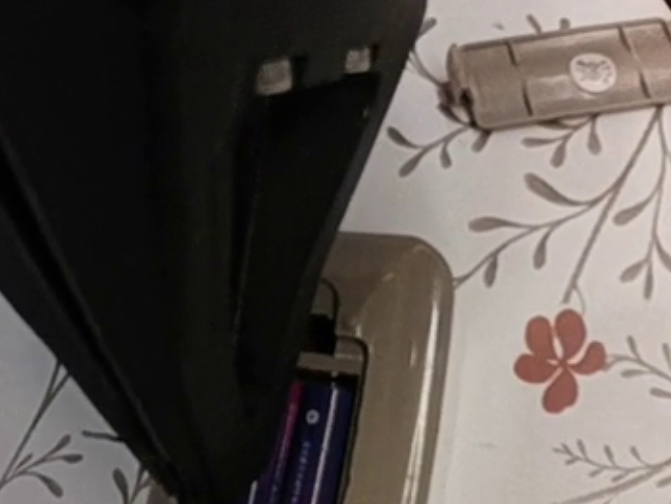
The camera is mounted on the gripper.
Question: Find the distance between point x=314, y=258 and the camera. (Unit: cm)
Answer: About 9.0 centimetres

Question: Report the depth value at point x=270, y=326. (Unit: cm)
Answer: About 9.2 centimetres

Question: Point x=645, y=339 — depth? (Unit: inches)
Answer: About 4.7 inches

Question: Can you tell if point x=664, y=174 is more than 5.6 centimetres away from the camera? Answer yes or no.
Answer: Yes

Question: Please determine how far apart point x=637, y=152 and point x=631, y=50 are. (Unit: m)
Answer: About 0.027 metres

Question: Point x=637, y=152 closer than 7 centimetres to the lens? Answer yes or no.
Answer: No

